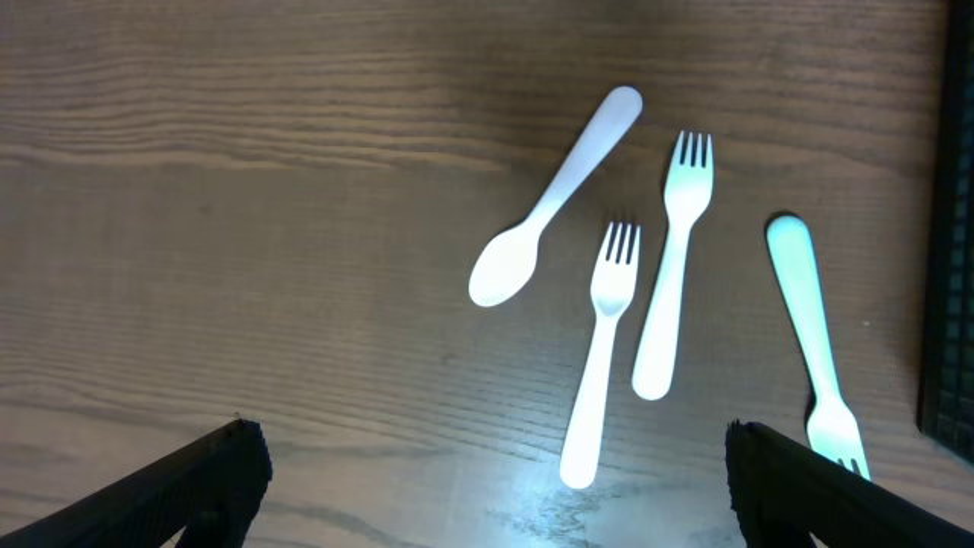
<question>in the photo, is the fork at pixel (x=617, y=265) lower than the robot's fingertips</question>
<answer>No.</answer>
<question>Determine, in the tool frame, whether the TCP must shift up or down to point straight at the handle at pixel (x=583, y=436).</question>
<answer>Down.</answer>
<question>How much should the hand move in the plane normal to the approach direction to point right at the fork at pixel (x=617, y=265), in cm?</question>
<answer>Right 7.7 centimeters and down 5.4 centimeters.</answer>
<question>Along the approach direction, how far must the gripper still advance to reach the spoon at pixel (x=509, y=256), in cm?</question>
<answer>21.1 centimeters.</answer>
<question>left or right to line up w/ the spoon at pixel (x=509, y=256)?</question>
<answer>Right.</answer>
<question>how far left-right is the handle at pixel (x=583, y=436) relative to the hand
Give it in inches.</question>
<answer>Right 2.2 inches.</answer>
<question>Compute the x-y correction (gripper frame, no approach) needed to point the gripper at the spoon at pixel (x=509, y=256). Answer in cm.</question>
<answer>Right 1.2 centimeters and down 5.3 centimeters.</answer>
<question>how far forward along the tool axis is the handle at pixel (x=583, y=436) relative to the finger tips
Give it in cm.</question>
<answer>15.5 centimeters.</answer>
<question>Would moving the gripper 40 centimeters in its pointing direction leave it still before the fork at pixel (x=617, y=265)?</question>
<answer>No.</answer>
